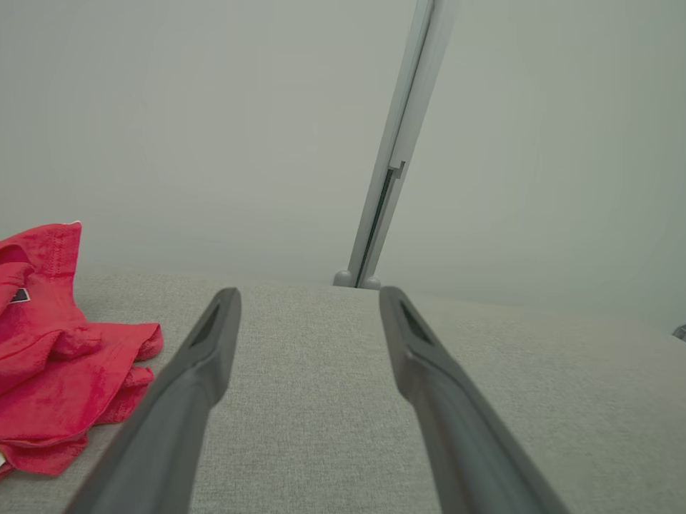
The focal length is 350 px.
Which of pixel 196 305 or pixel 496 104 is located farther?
pixel 496 104

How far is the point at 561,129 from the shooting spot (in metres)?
0.735

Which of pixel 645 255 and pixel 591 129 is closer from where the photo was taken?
pixel 591 129

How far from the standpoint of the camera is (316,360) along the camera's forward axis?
1.032 feet

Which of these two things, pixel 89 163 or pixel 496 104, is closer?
pixel 89 163

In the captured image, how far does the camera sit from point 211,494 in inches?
7.50

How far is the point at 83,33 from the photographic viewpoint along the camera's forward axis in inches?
21.18

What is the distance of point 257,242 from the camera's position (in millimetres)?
750

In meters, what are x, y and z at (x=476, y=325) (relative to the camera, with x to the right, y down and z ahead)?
(0.170, 0.087, 0.453)

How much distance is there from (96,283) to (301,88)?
472 millimetres

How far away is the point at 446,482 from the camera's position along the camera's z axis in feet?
0.198

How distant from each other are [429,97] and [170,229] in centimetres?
57.0

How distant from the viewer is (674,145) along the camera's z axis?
2.588 feet

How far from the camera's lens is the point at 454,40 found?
2.085 feet

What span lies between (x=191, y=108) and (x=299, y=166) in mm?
220

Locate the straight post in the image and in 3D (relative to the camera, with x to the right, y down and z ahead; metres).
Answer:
(396, 146), at (0.104, -0.217, 0.709)

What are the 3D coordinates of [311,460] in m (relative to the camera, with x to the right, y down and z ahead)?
(-0.021, 0.135, 0.224)

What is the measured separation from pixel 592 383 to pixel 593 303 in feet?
2.310
